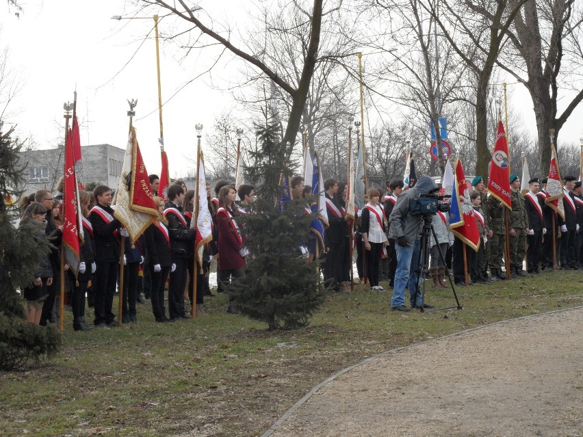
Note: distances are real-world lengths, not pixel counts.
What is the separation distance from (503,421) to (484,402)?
1.91ft

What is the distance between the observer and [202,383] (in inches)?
295

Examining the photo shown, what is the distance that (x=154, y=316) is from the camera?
12.8 m

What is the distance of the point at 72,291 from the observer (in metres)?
11.4

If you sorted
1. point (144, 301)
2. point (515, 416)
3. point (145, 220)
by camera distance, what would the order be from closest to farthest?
point (515, 416), point (145, 220), point (144, 301)

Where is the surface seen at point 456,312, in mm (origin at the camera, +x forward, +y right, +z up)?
(12109, 2502, -1425)

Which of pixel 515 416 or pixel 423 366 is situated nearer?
pixel 515 416

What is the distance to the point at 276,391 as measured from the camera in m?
7.06

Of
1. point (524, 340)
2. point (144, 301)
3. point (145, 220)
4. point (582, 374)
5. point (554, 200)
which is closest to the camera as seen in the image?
point (582, 374)

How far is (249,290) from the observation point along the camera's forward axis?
10.1m

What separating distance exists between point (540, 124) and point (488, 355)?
17943 millimetres

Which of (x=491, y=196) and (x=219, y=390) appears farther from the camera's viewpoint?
(x=491, y=196)

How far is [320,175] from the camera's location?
1567 cm

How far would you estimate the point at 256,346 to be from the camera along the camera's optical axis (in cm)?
932

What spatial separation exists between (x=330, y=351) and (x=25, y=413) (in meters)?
3.63

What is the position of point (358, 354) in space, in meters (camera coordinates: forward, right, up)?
(8.77, 0.73, -1.50)

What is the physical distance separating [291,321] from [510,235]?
9258mm

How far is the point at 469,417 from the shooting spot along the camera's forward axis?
5781mm

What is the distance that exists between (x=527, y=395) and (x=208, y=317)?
7036 millimetres

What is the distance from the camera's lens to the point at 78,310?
36.7ft

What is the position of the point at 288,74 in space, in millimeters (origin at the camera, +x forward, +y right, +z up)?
(38250, -148, 6899)

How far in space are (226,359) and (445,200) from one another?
907 centimetres
